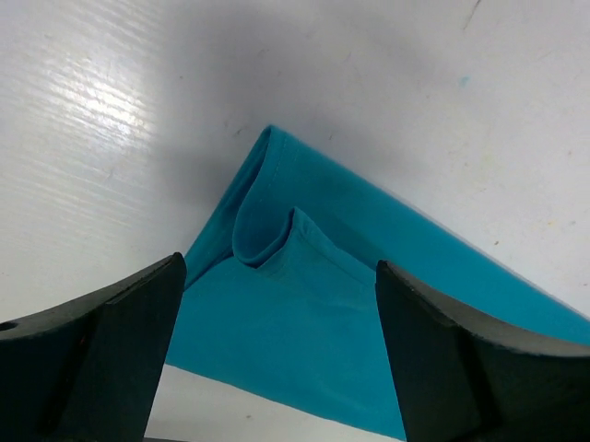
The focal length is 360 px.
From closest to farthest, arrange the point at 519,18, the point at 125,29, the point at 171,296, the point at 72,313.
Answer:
the point at 72,313 → the point at 171,296 → the point at 125,29 → the point at 519,18

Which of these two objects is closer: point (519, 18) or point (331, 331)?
point (519, 18)

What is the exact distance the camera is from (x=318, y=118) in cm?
19.5

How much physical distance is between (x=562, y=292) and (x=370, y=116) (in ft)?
0.844

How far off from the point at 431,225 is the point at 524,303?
14.0 cm

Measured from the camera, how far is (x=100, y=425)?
87 millimetres

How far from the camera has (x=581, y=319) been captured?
33.8 cm

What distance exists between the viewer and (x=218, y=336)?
260 millimetres

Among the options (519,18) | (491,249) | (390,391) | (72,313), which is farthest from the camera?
(390,391)

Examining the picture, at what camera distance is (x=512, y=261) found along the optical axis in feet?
0.924

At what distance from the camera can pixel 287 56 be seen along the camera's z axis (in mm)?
176

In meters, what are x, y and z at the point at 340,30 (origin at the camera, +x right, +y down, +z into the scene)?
(0.023, -0.094, 0.175)

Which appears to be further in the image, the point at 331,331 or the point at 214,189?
the point at 331,331

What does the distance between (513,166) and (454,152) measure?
0.048 metres

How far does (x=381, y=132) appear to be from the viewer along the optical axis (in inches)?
8.10

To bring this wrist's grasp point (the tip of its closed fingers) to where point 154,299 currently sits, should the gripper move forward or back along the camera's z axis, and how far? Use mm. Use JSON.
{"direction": "back", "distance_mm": 31}

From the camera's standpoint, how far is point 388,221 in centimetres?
23.8

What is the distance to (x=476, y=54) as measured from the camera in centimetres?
19.4

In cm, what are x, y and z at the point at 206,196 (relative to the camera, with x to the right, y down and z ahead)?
(-4.9, -1.5, 20.5)

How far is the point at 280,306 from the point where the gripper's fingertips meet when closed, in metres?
0.115

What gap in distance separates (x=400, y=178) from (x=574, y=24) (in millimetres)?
123

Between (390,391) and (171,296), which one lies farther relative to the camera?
(390,391)

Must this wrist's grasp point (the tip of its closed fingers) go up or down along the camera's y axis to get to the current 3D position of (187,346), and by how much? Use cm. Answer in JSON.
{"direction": "down", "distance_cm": 7.1}

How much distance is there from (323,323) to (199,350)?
93 millimetres

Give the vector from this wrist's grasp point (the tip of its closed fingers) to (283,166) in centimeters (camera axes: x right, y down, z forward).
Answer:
(0.0, -5.0, 5.4)

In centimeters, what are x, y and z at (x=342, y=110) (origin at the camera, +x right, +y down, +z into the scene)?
(2.6, -6.1, 19.5)

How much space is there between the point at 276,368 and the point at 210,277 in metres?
0.108
